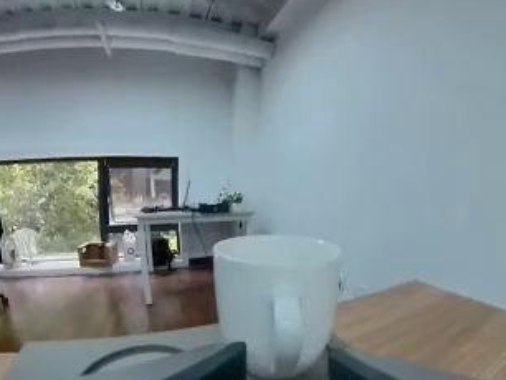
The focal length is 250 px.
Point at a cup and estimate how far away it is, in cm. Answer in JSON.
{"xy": [275, 283], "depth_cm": 12.5}
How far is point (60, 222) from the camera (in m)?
2.549
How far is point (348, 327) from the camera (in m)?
0.324
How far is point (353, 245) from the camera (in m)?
1.454
